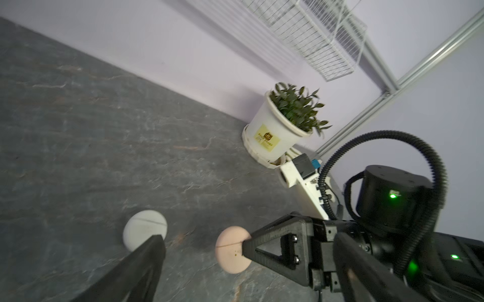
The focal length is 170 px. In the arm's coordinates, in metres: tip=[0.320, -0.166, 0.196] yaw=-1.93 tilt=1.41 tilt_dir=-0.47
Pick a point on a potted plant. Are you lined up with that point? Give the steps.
Potted plant: pixel (284, 121)
Where the gripper would land if lowered vertically: below the picture
Offset right in the picture ≈ 0.140 m
Offset up in the picture ≈ 0.314 m
Picture right, in the arm's axes = (cos(yaw), sin(yaw)) = (cos(-1.93), sin(-1.93)) = (-0.352, -0.936)
Picture up, in the arm's axes = (-sin(yaw), cos(yaw)) = (0.936, -0.352)
Move = offset right · picture right + offset up · picture up = 0.140 · (-0.352, -0.936) + 0.314 · (0.936, -0.352) = (0.245, -0.242) m
Target = tip + move = (0.320, -0.166) + (0.245, -0.242) = (0.565, -0.408) m
Length of the move = √(0.245² + (-0.242)²) = 0.344 m
Lined up (within 0.02 m)? 0.344 ≥ 0.02, so no
